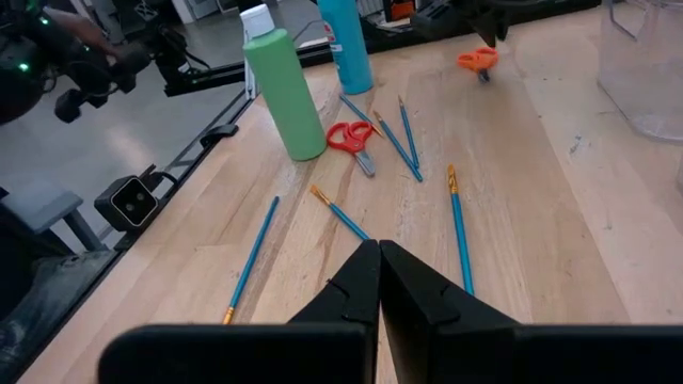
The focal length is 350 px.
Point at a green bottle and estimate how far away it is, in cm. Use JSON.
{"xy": [269, 48], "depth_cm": 32.9}
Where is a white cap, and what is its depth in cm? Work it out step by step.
Location: (257, 19)
Edges: (244, 26), (270, 16)
Span in the image = √((270 - 244)² + (26 - 16)²) = 28 px
Actual span ≈ 2.7 cm
Distance from the camera = focal length × actual span / span in the image = 350 × 2.7 / 28 = 33.8 cm
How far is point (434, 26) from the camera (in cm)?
38.2
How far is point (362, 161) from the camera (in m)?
0.37
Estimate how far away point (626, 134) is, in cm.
29.4
